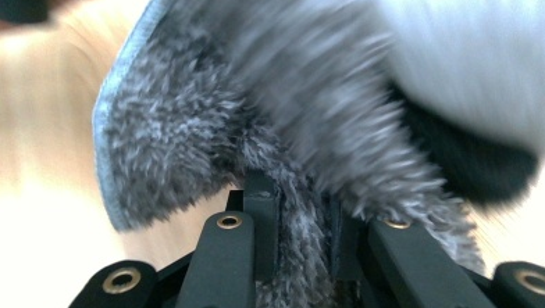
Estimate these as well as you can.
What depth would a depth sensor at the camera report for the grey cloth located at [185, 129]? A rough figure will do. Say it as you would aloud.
Four inches
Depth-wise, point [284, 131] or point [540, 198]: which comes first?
Point [284, 131]
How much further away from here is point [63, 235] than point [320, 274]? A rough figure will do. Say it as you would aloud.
Three inches
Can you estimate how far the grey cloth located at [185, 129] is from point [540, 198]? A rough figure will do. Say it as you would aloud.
Seven inches
